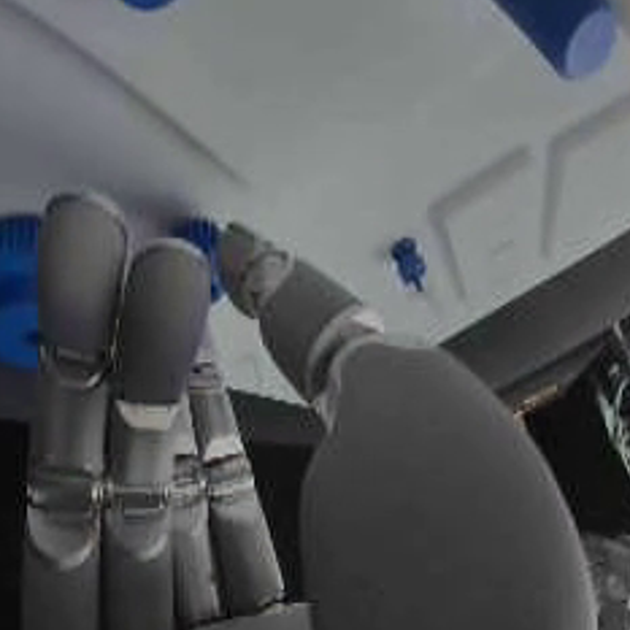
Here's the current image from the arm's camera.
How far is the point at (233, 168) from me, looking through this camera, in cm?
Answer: 11.8
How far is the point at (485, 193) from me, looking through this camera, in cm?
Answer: 15.8
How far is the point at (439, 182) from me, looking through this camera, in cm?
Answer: 15.6
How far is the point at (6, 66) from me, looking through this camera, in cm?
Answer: 6.3
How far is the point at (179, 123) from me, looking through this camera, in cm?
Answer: 9.7
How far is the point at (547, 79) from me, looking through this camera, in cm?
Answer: 12.3
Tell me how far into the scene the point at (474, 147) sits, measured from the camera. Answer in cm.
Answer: 14.4
